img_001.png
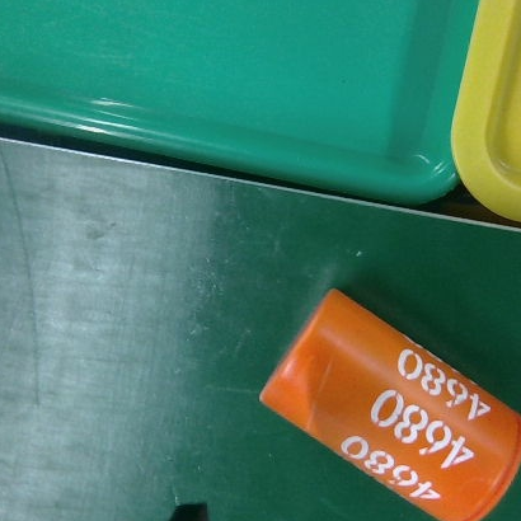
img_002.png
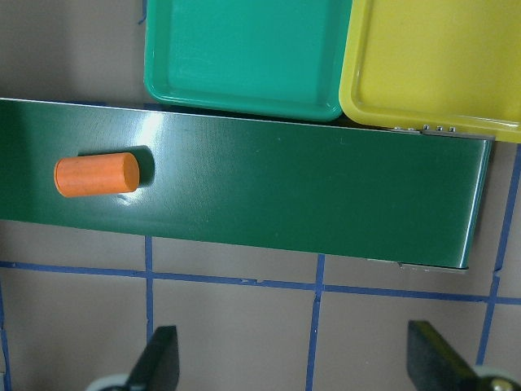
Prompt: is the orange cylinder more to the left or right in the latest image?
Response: left

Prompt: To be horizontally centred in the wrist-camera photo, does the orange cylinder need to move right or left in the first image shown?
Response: left

